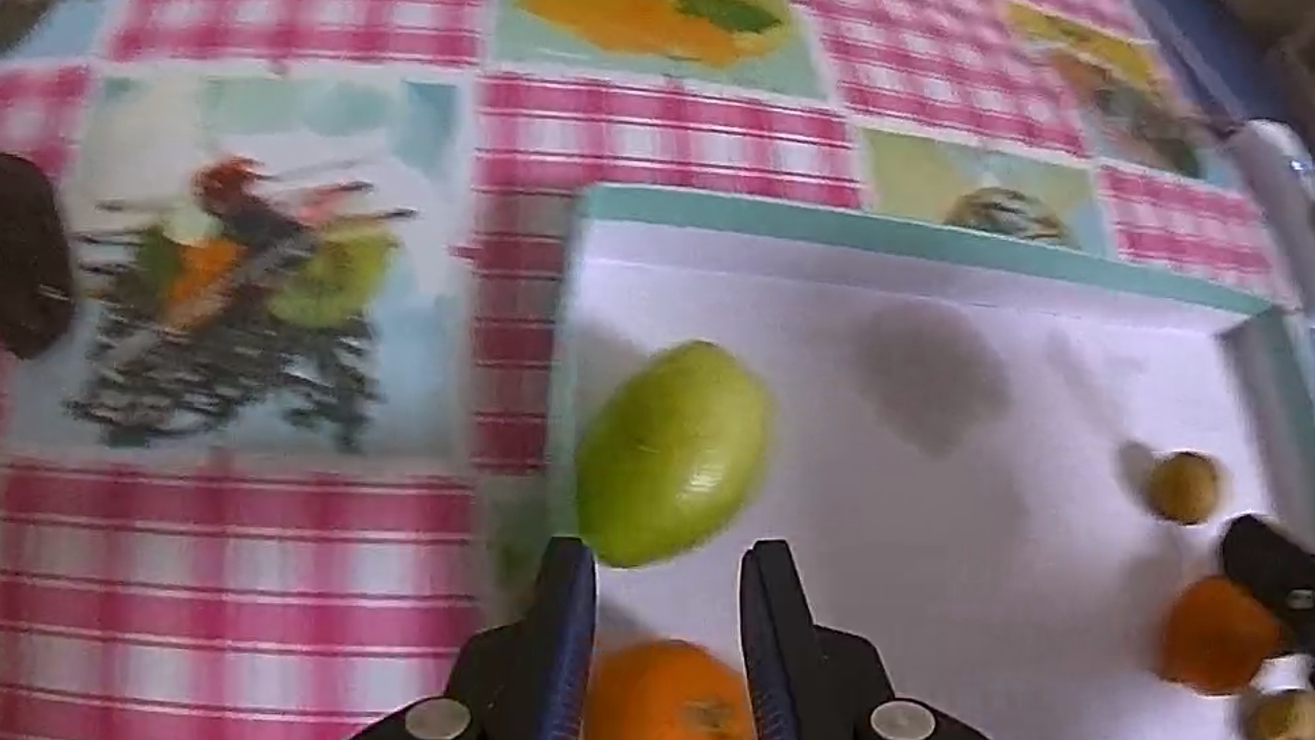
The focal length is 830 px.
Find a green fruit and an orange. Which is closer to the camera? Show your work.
Green fruit: at (670, 462), depth ~ 16.4 cm
Orange: at (662, 706), depth ~ 14.3 cm
Depths: 14.3 < 16.4
Closer to the camera: orange
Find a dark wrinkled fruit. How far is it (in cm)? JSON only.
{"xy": [0, 229], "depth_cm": 15.2}
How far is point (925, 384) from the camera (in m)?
0.233
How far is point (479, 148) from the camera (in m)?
0.228
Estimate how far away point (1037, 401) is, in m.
0.243
